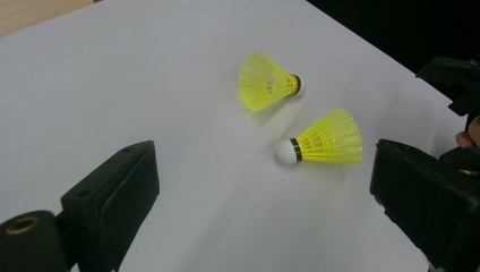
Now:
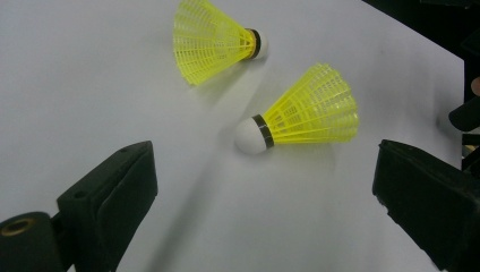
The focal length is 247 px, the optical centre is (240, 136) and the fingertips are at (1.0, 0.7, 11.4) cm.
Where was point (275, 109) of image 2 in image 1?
[306, 136]
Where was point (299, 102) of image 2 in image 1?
[323, 134]
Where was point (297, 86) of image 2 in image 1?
[322, 122]
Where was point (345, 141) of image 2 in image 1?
[353, 164]
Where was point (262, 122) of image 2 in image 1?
[295, 143]
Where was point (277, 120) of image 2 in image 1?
[306, 144]
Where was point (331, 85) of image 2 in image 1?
[346, 125]
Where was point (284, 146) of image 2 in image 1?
[309, 161]
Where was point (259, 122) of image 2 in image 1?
[294, 143]
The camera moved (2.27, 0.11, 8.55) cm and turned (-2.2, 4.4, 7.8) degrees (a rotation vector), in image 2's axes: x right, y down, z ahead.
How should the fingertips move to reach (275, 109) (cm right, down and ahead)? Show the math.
Match in image 1: (306, 136)
Lens distortion: small
Corrected for the turn = (306, 136) rotated by (2.2, -4.4, -7.8) degrees = (285, 119)
Shift in x = 285 - 275 = 10 px
Pixels from centre = 285 - 240 = 45 px
Depth = (focal length * move right - pixels from centre * move ahead) / shift = (247 * 2.27 - 45 * 8.55) / 10 = (560.69 - 384.75) / 10 = 175.94 / 10 = 17.6 cm
Right of the camera = (x - centre x) * depth / focal length = (275 - 240) * 17.6 / 247 = 2.5 cm
Down from the camera = (y - centre y) * depth / focal length = (109 - 136) * 17.6 / 247 = -1.9 cm
From the fingertips = (right, down, depth) - fingertips = (2.5, -1.9, 17.6) - (1.0, 0.7, 11.4) = (1.5, -2.6, 6.2) cm
Between the fingers? no
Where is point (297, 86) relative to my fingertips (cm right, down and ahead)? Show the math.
Match in image 1: (322, 122)
Lens distortion: small
Corrected for the turn = (322, 122) rotated by (2.2, -4.4, -7.8) degrees = (299, 103)
Shift in y = 103 - 86 = 17 px
Pixels from centre = 103 - 136 = -33 px
Depth = (focal length * move down - pixels from centre * move ahead) / shift = (247 * 0.11 - (-33) * 8.55) / 17 = (27.17 - (-282.15)) / 17 = 309.32 / 17 = 18.2 cm
Right of the camera = (x - centre x) * depth / focal length = (297 - 240) * 18.2 / 247 = 4.2 cm
Down from the camera = (y - centre y) * depth / focal length = (86 - 136) * 18.2 / 247 = -3.7 cm
From the fingertips = (right, down, depth) - fingertips = (4.2, -3.7, 18.2) - (1.0, 0.7, 11.4) = (3.2, -4.4, 6.8) cm
Between the fingers? no
